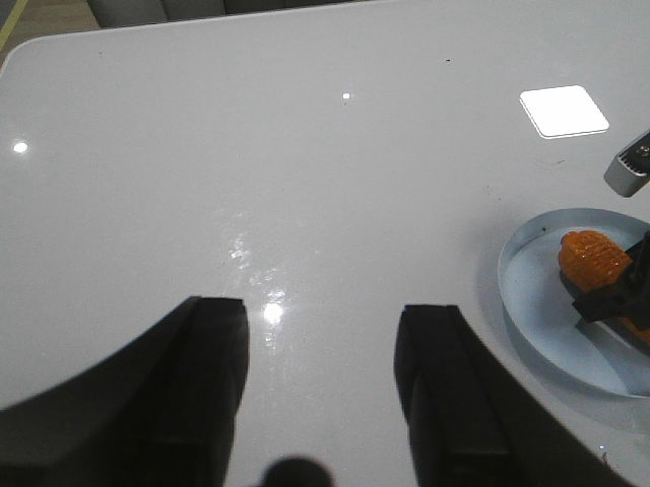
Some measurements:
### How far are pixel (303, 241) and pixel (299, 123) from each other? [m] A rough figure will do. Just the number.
0.18

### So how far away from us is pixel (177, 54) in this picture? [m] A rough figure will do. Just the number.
0.72

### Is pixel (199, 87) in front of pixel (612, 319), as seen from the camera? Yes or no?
no

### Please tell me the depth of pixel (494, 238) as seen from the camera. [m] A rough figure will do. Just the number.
0.49

